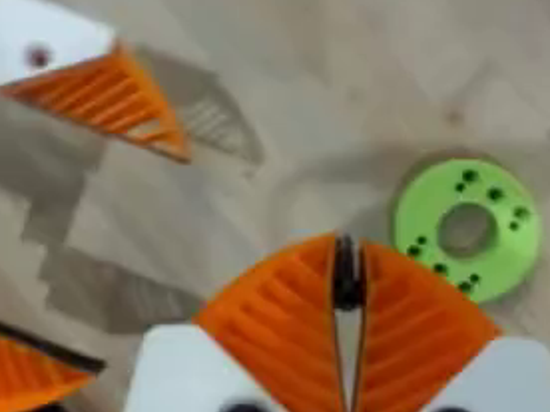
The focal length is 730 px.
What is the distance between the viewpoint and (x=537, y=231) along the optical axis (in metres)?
0.43

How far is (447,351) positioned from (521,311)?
338 millimetres

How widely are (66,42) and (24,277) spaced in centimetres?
23.5

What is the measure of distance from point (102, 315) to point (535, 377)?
395mm

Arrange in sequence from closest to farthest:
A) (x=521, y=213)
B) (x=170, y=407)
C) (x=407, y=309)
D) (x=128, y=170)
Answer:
(x=170, y=407), (x=407, y=309), (x=521, y=213), (x=128, y=170)

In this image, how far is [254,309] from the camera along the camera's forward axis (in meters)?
0.15

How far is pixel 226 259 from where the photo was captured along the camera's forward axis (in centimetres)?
47.3

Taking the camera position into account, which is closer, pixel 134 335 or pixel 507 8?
pixel 507 8

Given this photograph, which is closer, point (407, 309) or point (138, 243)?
point (407, 309)

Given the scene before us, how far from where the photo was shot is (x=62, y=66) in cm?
30.0

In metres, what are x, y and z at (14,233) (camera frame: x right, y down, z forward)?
(-0.168, 0.019, 0.488)

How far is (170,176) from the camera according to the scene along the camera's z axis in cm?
47.2

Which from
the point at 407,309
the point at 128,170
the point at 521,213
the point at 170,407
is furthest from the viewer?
the point at 128,170

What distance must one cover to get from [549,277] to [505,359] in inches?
13.56

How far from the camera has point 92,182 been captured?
479 mm

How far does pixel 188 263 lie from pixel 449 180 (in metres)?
0.17

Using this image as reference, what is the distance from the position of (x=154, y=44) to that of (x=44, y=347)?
0.749 feet

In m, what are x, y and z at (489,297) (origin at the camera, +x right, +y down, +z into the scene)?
(0.132, 0.056, 0.438)

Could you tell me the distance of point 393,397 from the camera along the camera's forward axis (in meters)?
0.13

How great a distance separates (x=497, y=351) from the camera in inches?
5.27

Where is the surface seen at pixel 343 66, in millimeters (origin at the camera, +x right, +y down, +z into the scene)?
(43, -87, 454)

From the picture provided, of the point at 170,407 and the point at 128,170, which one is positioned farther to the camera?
the point at 128,170

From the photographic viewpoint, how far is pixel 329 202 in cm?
46.2
